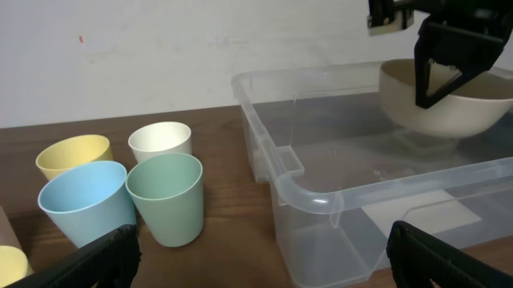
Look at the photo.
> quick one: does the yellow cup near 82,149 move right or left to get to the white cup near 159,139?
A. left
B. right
B
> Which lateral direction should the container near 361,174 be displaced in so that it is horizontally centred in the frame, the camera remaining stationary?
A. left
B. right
A
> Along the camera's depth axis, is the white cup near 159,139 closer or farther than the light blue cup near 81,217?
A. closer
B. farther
B
